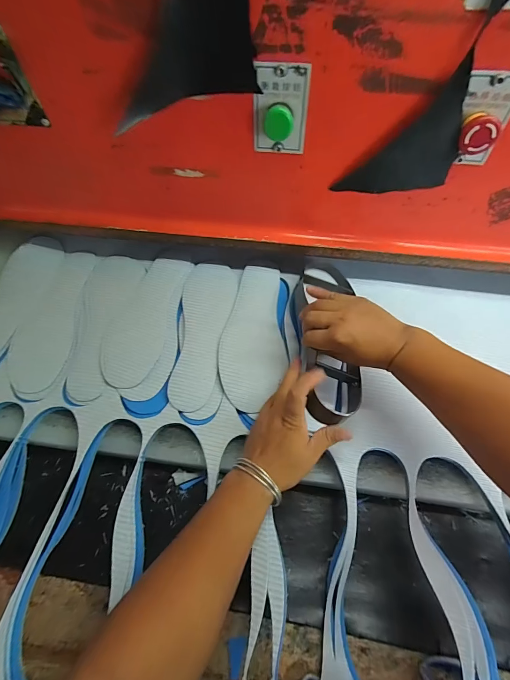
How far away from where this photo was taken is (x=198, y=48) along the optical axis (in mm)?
308

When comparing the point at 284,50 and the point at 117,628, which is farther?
the point at 284,50

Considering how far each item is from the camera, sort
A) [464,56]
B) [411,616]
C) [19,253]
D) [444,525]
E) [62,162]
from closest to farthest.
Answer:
[464,56], [411,616], [444,525], [62,162], [19,253]

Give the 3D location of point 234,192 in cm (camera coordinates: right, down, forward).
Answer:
(-2.9, -20.7, 45.9)

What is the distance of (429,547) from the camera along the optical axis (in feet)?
1.074

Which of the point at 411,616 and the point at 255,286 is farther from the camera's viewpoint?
the point at 255,286

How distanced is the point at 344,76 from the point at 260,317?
0.308 m

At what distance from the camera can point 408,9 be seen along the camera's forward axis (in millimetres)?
288

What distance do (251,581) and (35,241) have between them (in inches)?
24.77

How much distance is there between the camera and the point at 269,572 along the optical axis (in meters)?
0.331

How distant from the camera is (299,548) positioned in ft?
1.303

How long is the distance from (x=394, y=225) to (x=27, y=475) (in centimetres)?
60.8

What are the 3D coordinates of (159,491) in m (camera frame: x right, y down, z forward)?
(-0.128, 0.203, 0.437)

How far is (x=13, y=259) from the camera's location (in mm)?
552

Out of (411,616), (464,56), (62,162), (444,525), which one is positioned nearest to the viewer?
(464,56)

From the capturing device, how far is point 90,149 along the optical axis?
44.6 cm

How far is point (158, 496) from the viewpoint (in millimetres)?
434

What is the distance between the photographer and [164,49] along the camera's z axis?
30.1 centimetres

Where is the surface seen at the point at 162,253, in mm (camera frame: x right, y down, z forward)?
(-163, -152, 574)

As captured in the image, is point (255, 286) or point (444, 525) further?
point (255, 286)

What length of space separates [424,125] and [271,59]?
0.175m

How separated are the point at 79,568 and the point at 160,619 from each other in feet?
0.560

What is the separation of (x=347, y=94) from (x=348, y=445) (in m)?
0.397
